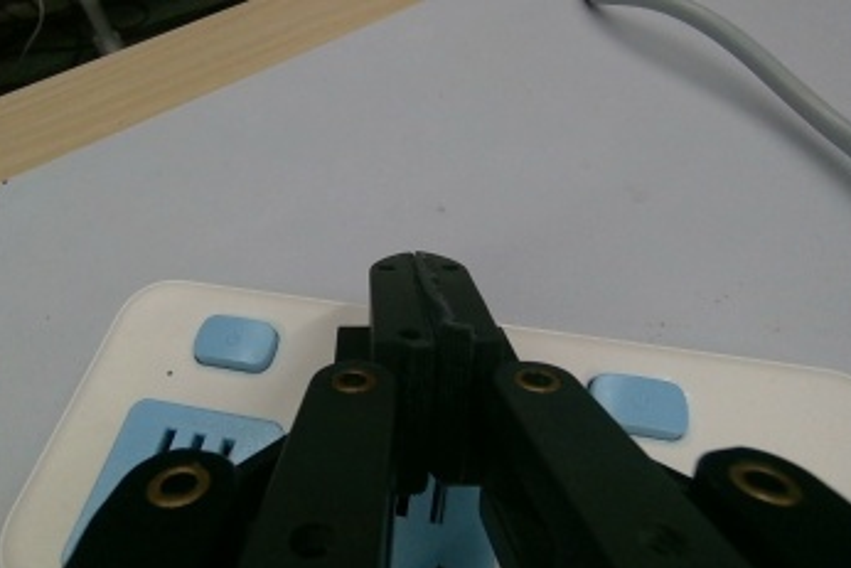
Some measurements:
Estimate the blue switch @ x=237, y=340's real width, not how big it looks in the image. Answer in millimeters. Digits only. Answer: 12
Where along the depth axis is the blue switch @ x=237, y=340, counting from the camera? Answer in millimeters. Digits only. Answer: 117
What is the true length of the blue switch @ x=237, y=340, not its size in pixels? Answer in millimeters. Digits only. Answer: 18
